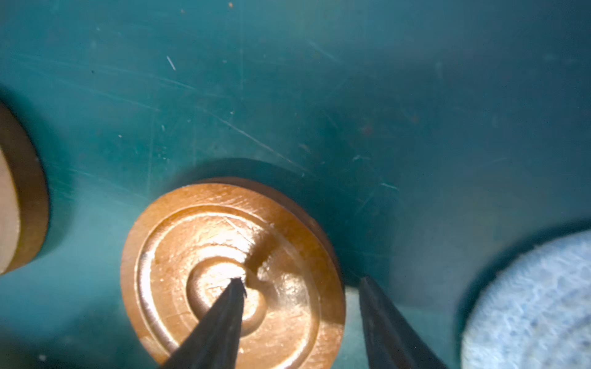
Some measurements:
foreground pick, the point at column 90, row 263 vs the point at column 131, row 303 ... point at column 131, row 303
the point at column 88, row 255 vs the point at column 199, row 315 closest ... point at column 199, row 315
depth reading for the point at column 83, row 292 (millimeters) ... 122
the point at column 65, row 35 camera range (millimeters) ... 95
